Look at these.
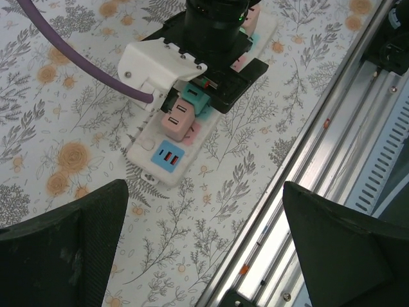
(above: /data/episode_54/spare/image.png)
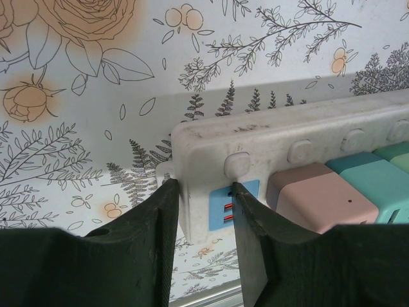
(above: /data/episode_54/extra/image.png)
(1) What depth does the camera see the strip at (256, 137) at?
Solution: The depth is 13.5 centimeters.
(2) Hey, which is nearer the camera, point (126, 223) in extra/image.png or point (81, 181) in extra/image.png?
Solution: It looks like point (126, 223) in extra/image.png is nearer.
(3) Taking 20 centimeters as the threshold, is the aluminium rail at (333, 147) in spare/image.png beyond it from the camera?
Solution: Yes.
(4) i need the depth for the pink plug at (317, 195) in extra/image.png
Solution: About 13.5 centimeters from the camera.
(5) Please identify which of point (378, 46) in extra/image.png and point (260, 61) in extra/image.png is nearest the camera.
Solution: Point (260, 61) in extra/image.png is in front.
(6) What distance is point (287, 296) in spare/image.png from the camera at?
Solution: It's 32.6 centimeters away.
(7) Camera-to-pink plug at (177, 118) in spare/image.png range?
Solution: 29.8 centimeters from the camera.
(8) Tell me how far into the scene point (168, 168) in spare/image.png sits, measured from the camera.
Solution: 32.9 centimeters or so.
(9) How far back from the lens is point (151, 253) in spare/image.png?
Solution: 33.3 centimeters or so.
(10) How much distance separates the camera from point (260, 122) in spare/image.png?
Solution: Roughly 38.0 centimeters.
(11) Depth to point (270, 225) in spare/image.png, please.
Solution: About 34.8 centimeters.
